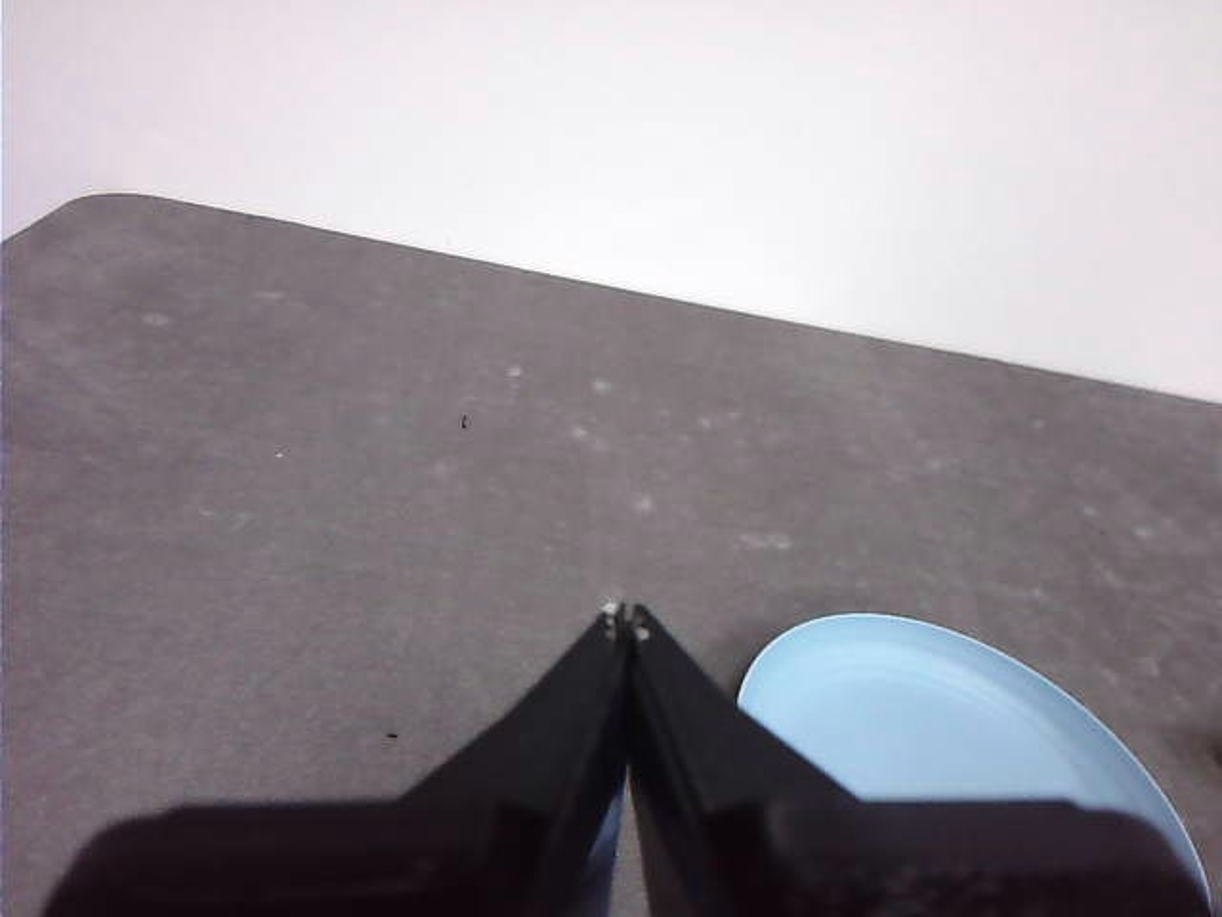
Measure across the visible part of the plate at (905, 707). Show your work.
Physical span ≈ 19.4 cm
Edges: (749, 671), (1154, 782)
Apparent span = √((1154 − 749)² + (782 − 671)²) = 420 px
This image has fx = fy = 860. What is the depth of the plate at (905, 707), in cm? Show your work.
Distance from the camera = focal length × physical span / apparent span = 860 × 19.4 / 420 = 39.7 cm
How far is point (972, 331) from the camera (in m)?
0.853
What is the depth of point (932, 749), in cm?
41.0
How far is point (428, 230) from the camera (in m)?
0.763
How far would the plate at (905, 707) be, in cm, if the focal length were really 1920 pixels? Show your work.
Distance from the camera = focal length × physical span / apparent span = 1920 × 19.4 / 420 = 88.7 cm
